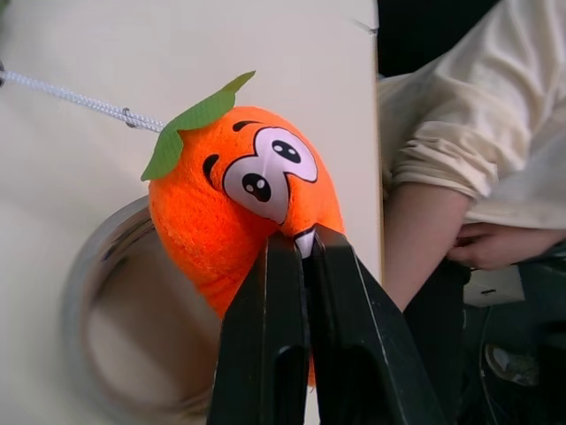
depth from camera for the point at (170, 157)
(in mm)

99 mm.

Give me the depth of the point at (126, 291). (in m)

0.163 m.

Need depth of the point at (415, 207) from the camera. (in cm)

36.7 cm.

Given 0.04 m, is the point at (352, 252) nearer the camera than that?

No.

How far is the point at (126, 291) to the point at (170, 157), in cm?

9.2 cm.

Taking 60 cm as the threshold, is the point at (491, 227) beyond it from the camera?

No.

